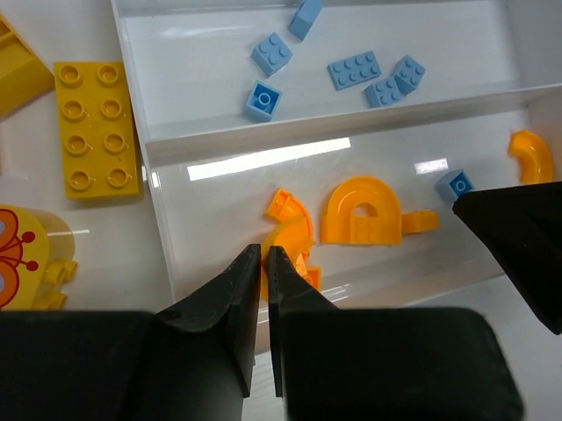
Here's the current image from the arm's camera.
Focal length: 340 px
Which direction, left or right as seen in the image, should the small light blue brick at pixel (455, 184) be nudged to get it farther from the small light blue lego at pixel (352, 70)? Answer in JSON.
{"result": "right"}
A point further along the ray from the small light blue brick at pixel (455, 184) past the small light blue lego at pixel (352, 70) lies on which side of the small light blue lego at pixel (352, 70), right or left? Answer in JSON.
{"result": "left"}
